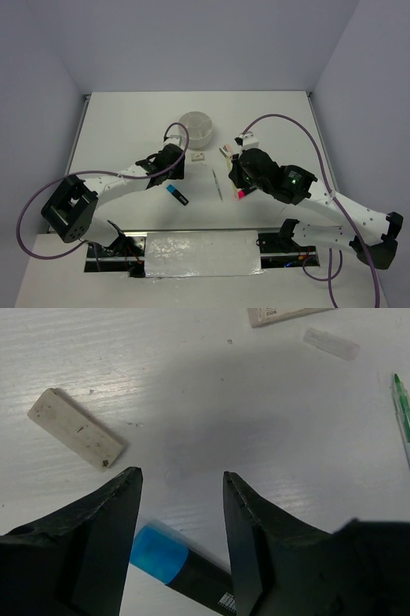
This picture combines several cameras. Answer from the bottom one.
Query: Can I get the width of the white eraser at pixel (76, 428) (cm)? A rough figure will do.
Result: 2 centimeters
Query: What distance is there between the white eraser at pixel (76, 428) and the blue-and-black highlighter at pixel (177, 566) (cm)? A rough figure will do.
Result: 10 centimeters
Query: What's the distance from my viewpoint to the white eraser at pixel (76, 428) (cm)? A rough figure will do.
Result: 17 centimeters
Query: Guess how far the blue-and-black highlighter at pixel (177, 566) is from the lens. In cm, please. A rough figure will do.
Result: 19 centimeters
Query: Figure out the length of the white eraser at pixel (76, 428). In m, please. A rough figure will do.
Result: 0.05 meters
